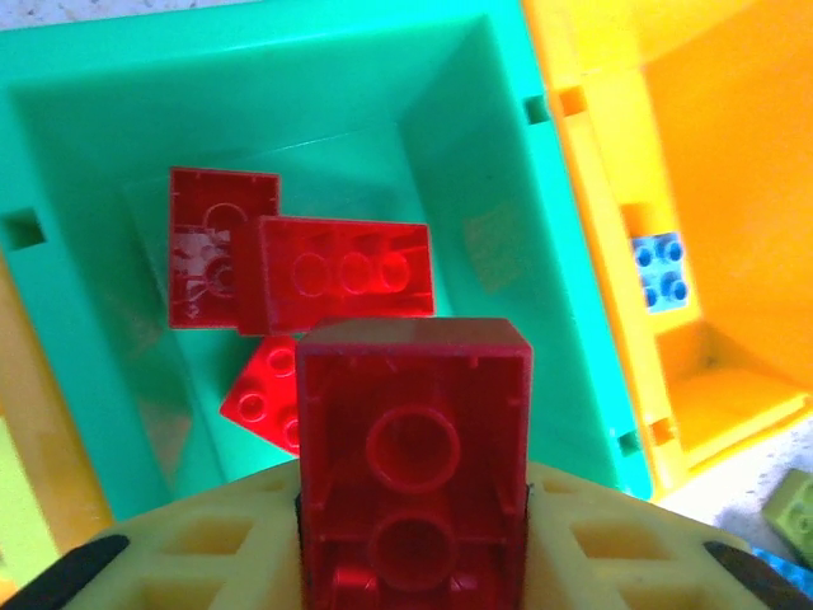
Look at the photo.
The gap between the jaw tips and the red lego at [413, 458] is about 0.9 in.
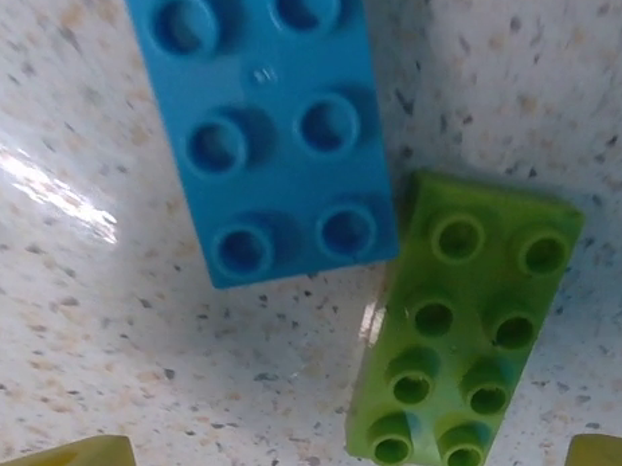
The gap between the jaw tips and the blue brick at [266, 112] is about 2.4 in.
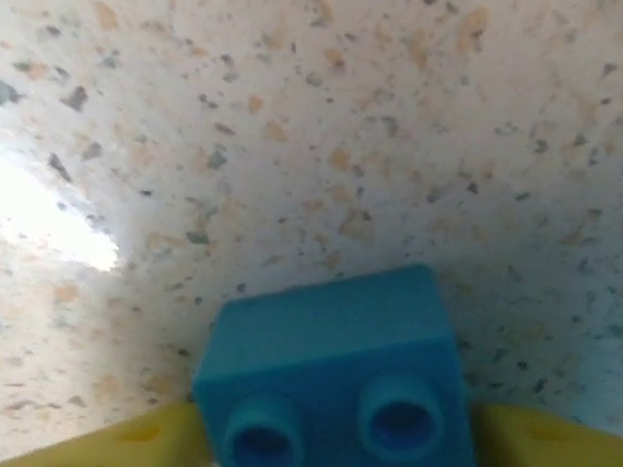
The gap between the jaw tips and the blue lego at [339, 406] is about 1.1 in.
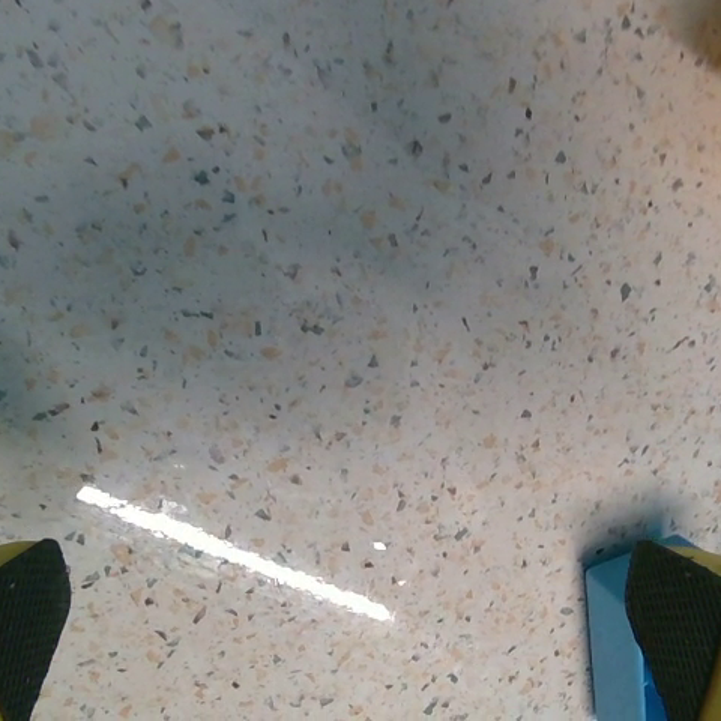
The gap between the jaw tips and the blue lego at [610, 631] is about 4.3 in.
